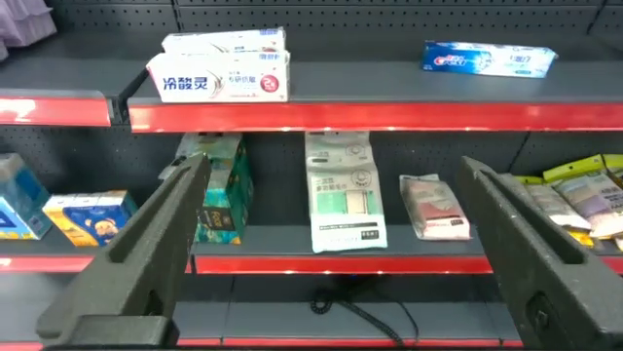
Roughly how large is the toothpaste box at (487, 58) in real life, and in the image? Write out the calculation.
Actual size ≈ 19.6 cm
Edges: (424, 55), (551, 63)
Apparent size = sqrt((551 - 424)^2 + (63 - 55)^2) = 127 px
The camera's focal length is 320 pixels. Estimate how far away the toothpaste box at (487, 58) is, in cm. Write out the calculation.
Distance = focal length * actual size / apparent size = 320 * 19.6 / 127 = 49.4 cm
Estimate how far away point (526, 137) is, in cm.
89.9
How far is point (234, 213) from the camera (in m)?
0.750
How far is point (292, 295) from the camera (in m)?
1.102
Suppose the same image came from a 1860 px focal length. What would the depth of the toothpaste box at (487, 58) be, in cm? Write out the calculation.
Distance = focal length * actual size / apparent size = 1860 * 19.6 / 127 = 287.1 cm
